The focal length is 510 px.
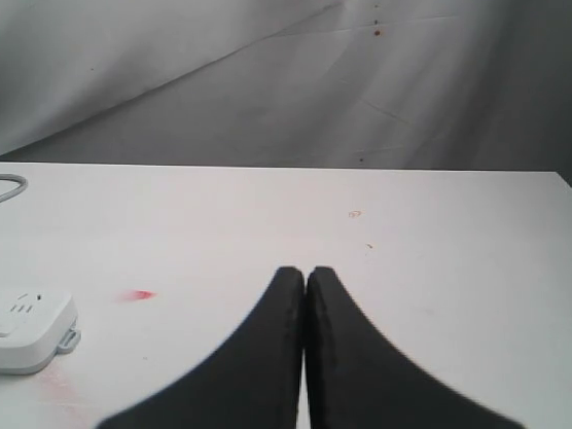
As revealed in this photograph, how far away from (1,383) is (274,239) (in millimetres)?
275

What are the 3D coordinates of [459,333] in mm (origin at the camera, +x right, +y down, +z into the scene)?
(142, 97, 419)

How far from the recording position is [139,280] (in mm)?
491

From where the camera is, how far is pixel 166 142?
3.321 feet

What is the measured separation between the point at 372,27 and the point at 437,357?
65.6 cm

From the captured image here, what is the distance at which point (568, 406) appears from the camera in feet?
1.159

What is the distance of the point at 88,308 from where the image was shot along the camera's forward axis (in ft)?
1.489

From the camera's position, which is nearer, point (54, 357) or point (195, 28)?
point (54, 357)

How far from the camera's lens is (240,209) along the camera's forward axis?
0.618m

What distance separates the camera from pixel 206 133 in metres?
1.000

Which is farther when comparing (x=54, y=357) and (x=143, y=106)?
(x=143, y=106)

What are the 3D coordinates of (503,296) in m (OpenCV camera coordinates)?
(0.197, 0.074, 0.461)

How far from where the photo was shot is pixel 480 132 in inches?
37.83

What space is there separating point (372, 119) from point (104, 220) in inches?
22.22

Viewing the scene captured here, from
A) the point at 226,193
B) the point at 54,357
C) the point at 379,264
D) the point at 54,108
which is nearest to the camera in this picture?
the point at 54,357

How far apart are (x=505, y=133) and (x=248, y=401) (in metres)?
1.003

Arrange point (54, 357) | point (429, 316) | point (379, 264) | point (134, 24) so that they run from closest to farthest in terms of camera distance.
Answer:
point (54, 357) < point (429, 316) < point (379, 264) < point (134, 24)

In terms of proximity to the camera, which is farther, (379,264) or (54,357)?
(379,264)

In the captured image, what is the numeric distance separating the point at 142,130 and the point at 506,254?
2.386ft

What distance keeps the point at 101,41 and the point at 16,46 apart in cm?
15.3

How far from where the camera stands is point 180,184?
2.240ft

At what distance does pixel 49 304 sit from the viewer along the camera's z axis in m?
0.408

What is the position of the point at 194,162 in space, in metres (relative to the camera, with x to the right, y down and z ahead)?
(-0.185, -0.107, 1.032)
